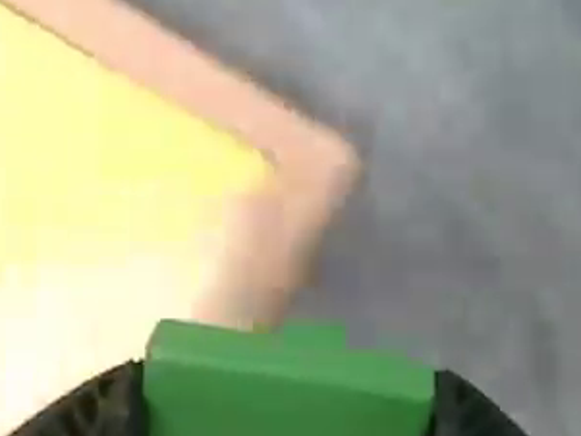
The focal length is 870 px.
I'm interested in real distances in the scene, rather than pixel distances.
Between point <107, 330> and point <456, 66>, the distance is 3 in.
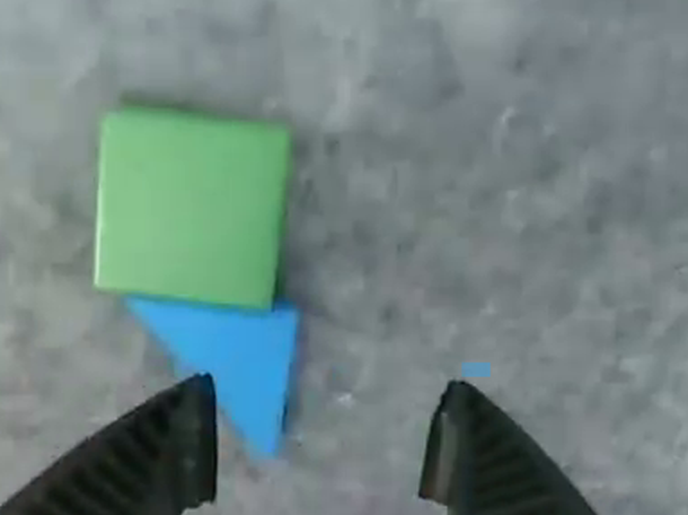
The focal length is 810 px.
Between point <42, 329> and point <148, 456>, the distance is 3 in.
